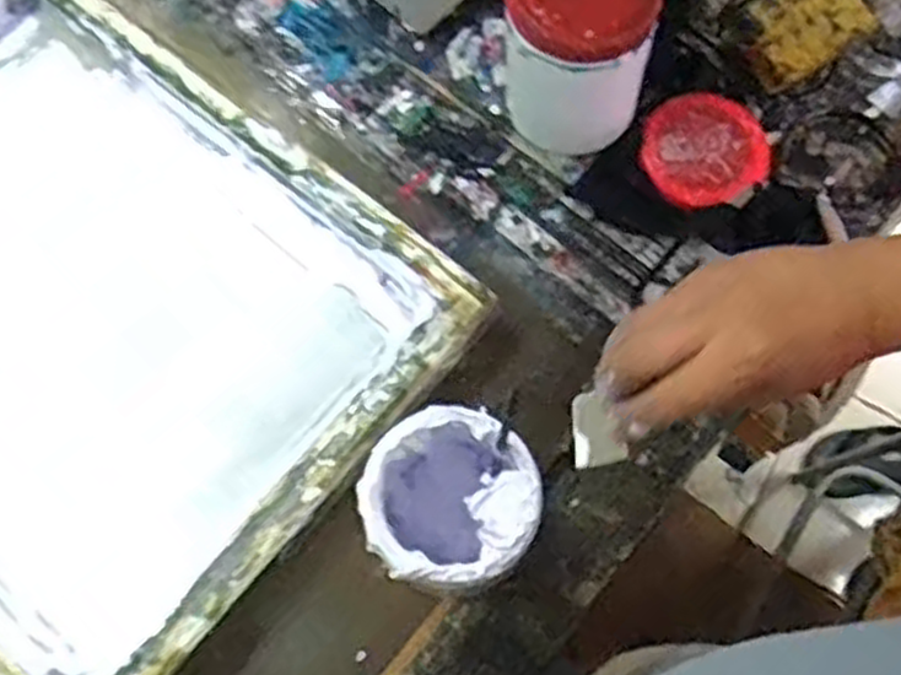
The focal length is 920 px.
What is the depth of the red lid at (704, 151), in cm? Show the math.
Edges: (638, 151), (771, 151)
True size ≈ 10.6 cm
Size in pixels = 771 - 638 = 133 px
Distance = focal length × true size / size in pixels = 920 × 10.6 / 133 = 73.3 cm
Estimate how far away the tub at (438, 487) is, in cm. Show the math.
Edges: (448, 404), (448, 593)
True size ≈ 11.6 cm
Size in pixels = 593 - 404 = 189 px
Distance = focal length × true size / size in pixels = 920 × 11.6 / 189 = 56.5 cm
